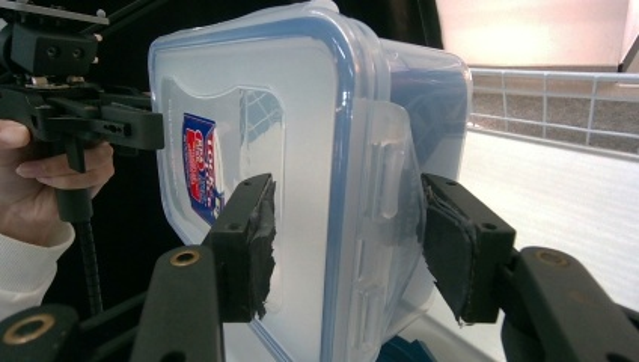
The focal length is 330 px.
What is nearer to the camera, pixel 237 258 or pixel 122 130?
pixel 237 258

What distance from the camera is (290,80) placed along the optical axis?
0.091 m

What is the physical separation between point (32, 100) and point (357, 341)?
239mm

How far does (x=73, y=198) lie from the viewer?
254 mm

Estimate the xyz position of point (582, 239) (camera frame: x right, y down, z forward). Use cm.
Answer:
(29.5, 6.6, 36.4)

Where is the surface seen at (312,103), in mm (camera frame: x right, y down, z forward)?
(-2, -20, 84)

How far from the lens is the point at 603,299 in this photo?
0.053 meters

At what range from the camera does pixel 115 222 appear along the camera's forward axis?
107.8cm

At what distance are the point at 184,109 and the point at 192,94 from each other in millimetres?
16

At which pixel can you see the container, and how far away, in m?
(302, 113), 0.088 m

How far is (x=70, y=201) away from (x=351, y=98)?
10.79 inches

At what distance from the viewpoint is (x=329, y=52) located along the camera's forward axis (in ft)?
0.248

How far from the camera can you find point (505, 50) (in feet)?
4.797

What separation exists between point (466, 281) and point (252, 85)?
3.40 inches

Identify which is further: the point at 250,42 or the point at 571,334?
the point at 250,42

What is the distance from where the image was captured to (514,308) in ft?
0.214

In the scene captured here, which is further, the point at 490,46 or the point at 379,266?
the point at 490,46

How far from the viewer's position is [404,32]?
4.567 feet
